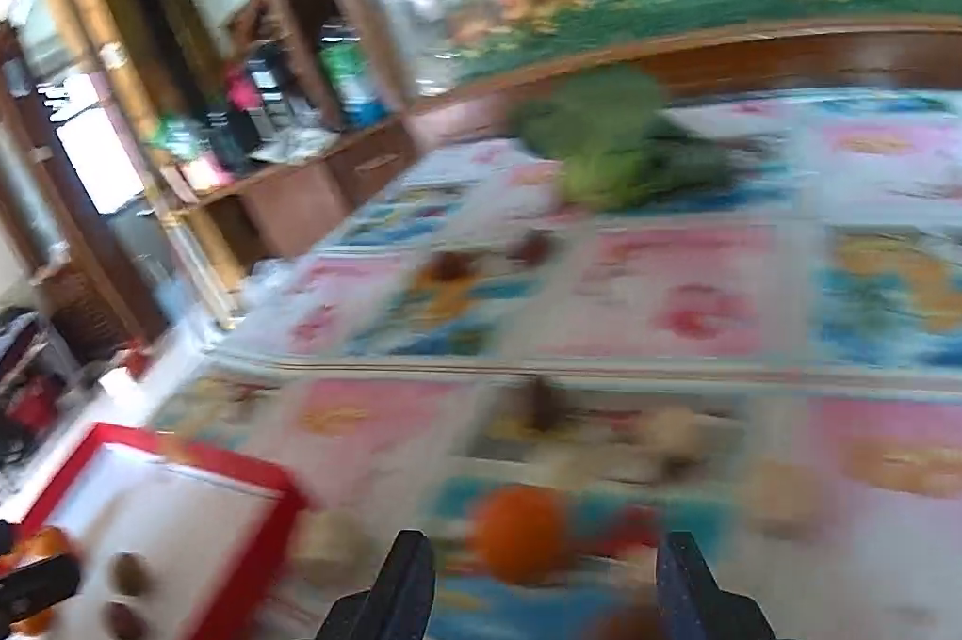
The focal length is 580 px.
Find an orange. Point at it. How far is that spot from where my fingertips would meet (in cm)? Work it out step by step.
Where the fingertips would meet: at (549, 553), depth: about 12.9 cm
Orange: at (522, 545), depth: about 17.9 cm
Forward = object depth - fingertip depth = 17.9 - 12.9 = 5.0 cm
Right of the fingertips: about -0.8 cm
Down from the fingertips: about 1.1 cm
Straight-line distance = sqrt(forward^2 + right^2 + down^2) = sqrt(5.0^2 + (-0.8)^2 + 1.1^2) = 5.2 cm
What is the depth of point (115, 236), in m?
2.862
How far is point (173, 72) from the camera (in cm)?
158.9
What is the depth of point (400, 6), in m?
1.228
